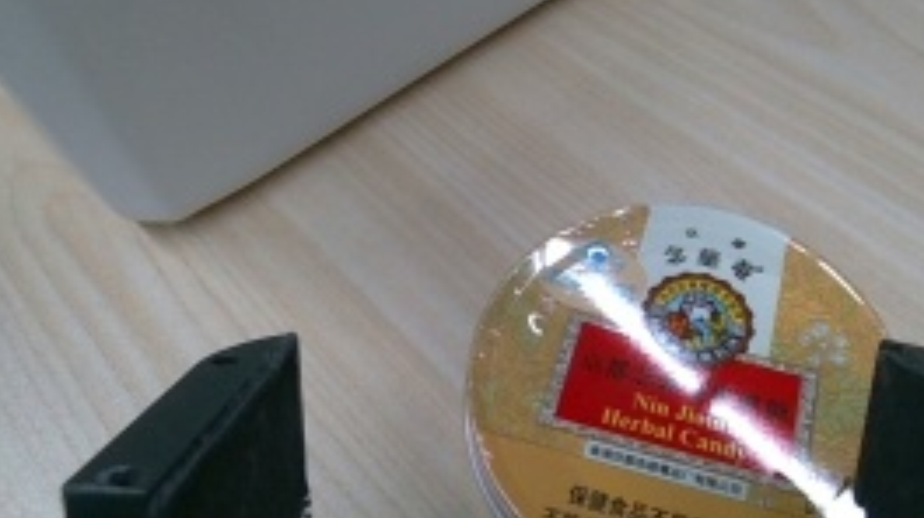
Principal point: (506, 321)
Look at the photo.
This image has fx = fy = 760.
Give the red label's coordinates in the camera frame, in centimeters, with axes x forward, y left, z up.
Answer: (11.9, -3.3, -1.5)
